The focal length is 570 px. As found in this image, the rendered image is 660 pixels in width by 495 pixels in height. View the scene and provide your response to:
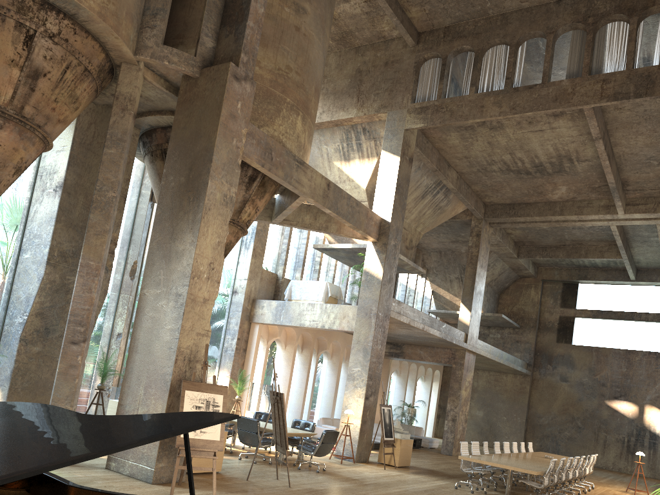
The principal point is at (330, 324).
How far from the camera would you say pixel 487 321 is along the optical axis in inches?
1107

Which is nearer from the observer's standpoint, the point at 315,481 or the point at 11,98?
the point at 11,98

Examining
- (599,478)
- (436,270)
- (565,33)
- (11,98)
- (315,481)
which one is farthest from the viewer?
(436,270)

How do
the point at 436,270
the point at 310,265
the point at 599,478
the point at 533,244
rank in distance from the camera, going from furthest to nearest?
the point at 310,265
the point at 436,270
the point at 533,244
the point at 599,478

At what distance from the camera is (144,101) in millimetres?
10549

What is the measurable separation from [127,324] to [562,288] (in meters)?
22.0

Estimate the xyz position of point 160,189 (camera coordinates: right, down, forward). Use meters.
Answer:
(-2.73, -2.18, 9.15)

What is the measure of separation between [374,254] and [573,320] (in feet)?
55.6

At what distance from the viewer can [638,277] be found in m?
26.3

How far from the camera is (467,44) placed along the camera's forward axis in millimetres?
14459

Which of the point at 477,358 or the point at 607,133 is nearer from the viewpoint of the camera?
the point at 607,133

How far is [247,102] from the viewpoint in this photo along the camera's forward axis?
9151mm

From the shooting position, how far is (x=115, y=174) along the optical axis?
29.1 ft

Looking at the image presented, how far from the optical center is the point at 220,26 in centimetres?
936

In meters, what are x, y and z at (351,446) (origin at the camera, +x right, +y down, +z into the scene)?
(0.53, 3.01, 13.94)

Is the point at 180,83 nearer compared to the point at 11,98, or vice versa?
the point at 11,98

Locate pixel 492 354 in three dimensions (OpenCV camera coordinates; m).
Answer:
(6.76, 1.25, 23.53)

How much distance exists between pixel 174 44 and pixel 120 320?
254 inches

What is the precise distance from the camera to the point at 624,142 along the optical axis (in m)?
15.0

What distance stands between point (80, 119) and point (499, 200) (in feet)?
48.3

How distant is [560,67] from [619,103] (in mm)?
6995

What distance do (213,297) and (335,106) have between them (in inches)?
387

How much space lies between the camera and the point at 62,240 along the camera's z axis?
10.4 m
